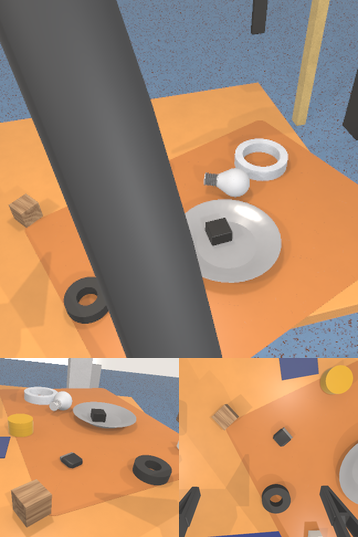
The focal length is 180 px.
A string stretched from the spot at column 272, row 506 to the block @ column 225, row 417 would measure 241 mm.
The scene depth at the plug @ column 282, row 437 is 410 mm.
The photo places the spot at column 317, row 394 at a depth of 401 mm.
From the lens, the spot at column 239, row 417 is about 404 mm away.
